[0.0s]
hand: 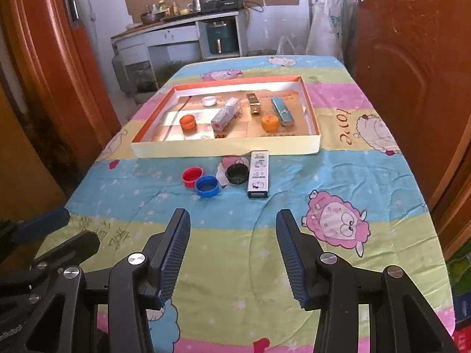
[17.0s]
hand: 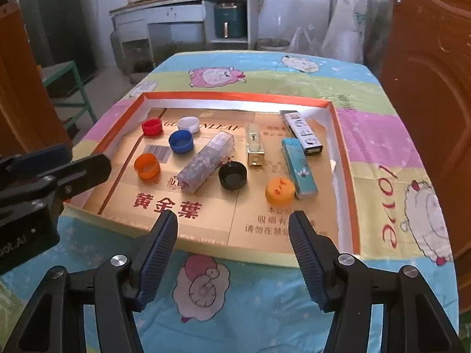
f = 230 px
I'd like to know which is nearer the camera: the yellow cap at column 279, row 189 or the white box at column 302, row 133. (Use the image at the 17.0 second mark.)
the yellow cap
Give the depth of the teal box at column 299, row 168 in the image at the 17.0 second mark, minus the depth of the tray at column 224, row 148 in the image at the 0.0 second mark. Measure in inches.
-3.8 inches
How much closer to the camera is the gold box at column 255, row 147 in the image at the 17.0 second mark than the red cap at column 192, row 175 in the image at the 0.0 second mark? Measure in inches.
2.5 inches
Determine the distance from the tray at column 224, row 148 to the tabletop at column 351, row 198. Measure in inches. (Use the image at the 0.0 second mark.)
7.4 inches
